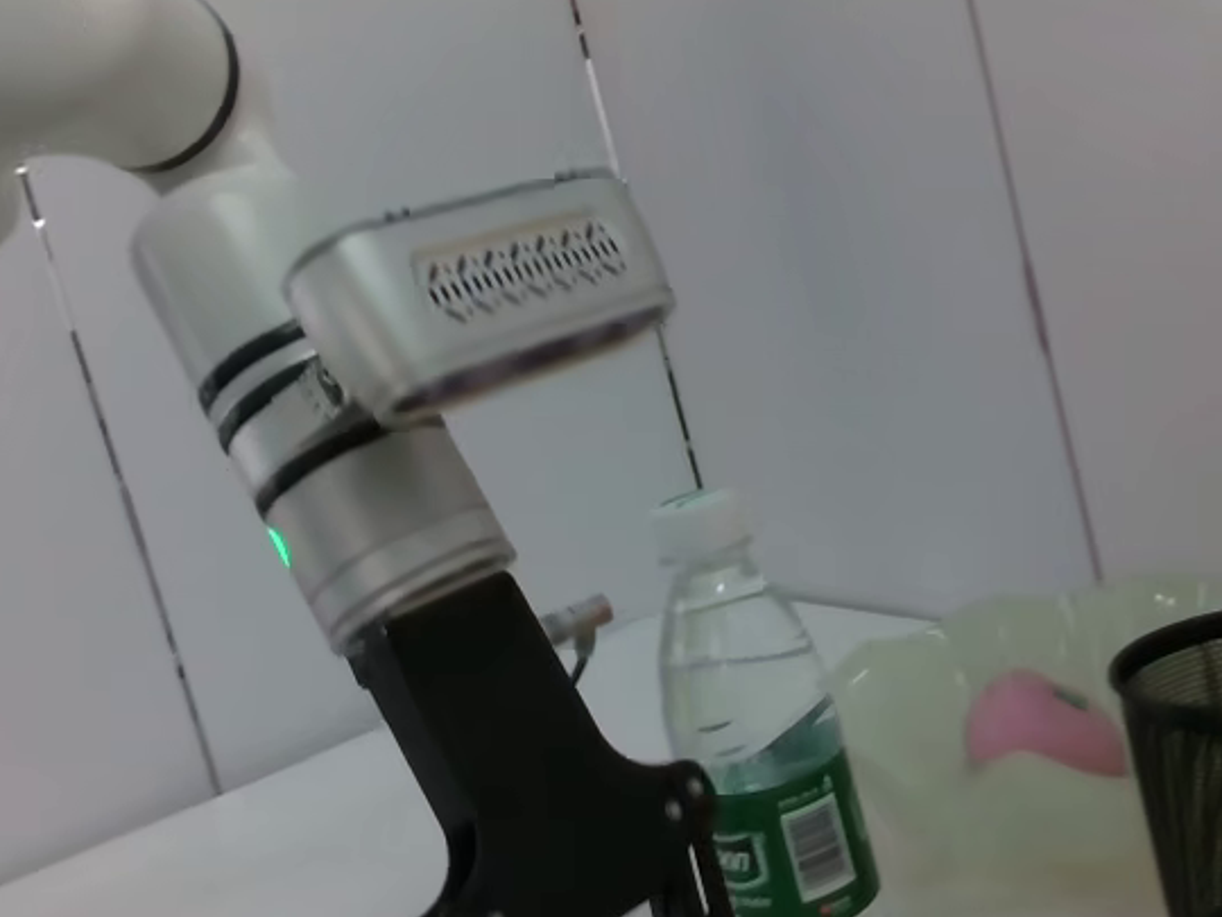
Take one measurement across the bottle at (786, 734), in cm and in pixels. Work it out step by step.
Physical size ≈ 5.2 cm
Edge pixels: (693, 758), (838, 721)
Size in the image = √((838 - 693)² + (758 - 721)²) = 150 px
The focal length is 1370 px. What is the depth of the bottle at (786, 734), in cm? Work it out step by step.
Distance = focal length · physical size / size in the image = 1370 · 5.2 / 150 = 47.5 cm
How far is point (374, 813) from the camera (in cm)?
80.5
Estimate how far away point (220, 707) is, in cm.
94.8
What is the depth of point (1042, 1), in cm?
65.8
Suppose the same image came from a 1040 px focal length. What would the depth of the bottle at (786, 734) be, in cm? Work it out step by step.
Distance = focal length · physical size / size in the image = 1040 · 5.2 / 150 = 36.1 cm
